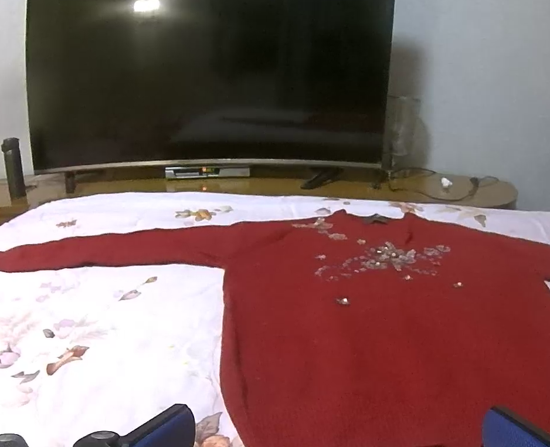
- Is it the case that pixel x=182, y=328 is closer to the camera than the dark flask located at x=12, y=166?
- yes
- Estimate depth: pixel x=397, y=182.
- 1.40 meters
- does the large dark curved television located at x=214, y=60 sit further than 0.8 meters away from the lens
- yes
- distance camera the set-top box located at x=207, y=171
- 1.42 meters
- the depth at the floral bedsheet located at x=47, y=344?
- 0.43 meters
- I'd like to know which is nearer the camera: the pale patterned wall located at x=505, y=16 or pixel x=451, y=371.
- pixel x=451, y=371
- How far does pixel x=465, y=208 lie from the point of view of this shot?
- 0.87 meters
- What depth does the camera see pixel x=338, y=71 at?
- 1.27 meters
